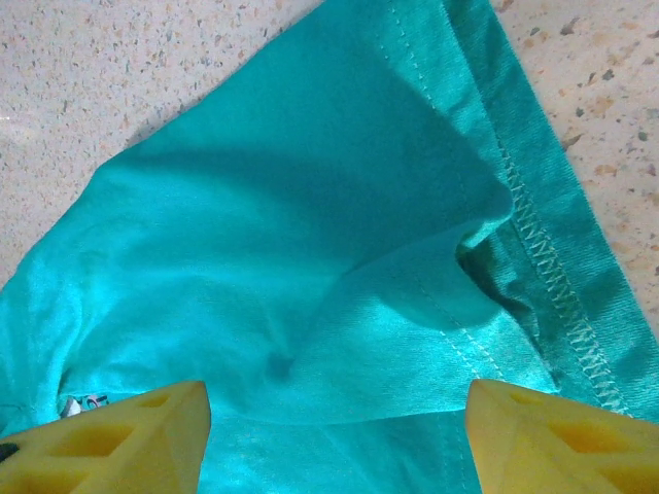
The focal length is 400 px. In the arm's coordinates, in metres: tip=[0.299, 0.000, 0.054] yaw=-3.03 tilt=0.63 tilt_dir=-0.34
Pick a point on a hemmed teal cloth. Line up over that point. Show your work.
Hemmed teal cloth: at (357, 236)
Spot straight below the gripper: (390, 354)
Offset right in the picture ≈ -0.017 m
Offset up in the picture ≈ 0.031 m
Picture right, in the arm's axes = (cos(yaw), sin(yaw)) = (cos(-3.03), sin(-3.03)) = (-0.994, -0.111)
Picture up, in the arm's axes = (-sin(yaw), cos(yaw)) = (0.111, -0.994)
Move = offset right × picture right + offset up × picture up = -0.017 × (-0.994, -0.111) + 0.031 × (0.111, -0.994) = (0.020, -0.029) m
Goal = tip + move = (0.299, 0.000) + (0.020, -0.029) = (0.319, -0.029) m
Distance to move = √(0.020² + (-0.029)²) = 0.035 m
Already lined up (within 0.02 m)? 0.035 ≥ 0.02, so no
